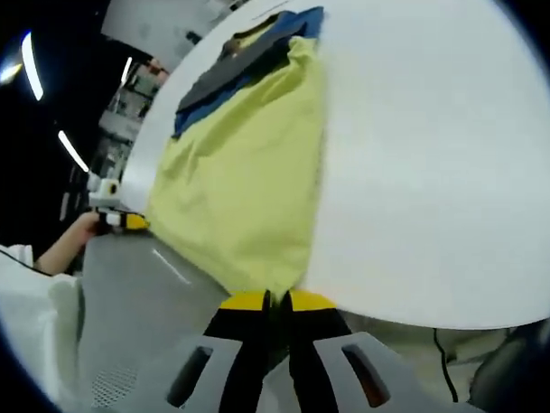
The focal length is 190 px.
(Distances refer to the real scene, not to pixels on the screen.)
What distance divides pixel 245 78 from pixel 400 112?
7.67 inches

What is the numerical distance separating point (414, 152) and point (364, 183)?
37mm

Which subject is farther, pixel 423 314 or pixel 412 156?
pixel 412 156

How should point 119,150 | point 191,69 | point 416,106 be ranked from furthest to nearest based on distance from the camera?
point 119,150 → point 191,69 → point 416,106

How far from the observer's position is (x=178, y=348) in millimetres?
50

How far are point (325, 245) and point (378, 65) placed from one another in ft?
0.48

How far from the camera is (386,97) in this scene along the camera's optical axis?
101mm

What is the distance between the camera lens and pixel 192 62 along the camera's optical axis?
2.094 feet

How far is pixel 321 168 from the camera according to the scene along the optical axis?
0.408 feet

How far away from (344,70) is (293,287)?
0.18 metres

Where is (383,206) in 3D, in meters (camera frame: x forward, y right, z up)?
(0.094, 0.060, 0.000)

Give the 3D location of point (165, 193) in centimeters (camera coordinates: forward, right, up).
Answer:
(29.4, -18.9, 2.2)

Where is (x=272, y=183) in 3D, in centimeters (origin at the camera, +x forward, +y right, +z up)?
(14.1, -0.2, 1.7)

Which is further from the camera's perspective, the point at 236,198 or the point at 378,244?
the point at 236,198

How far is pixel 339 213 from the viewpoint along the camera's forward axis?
4.33 inches

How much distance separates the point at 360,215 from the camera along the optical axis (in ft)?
0.33

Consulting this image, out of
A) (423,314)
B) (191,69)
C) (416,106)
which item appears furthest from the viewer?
(191,69)

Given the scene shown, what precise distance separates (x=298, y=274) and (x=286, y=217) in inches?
1.49

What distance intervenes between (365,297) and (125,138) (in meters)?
5.84

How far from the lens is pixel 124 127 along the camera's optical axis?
3.61 m

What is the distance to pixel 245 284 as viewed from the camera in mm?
137

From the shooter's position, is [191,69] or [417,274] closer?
[417,274]

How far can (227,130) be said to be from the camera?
0.20 metres
